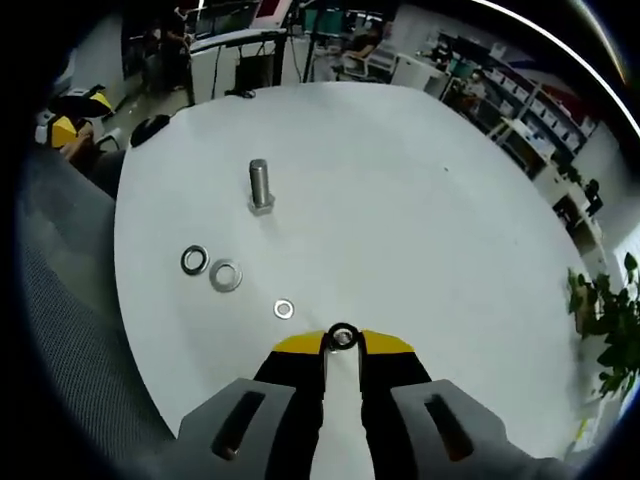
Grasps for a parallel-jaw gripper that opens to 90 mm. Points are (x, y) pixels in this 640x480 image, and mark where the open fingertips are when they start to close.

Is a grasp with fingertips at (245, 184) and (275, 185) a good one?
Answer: Yes

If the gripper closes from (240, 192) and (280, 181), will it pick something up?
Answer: Yes

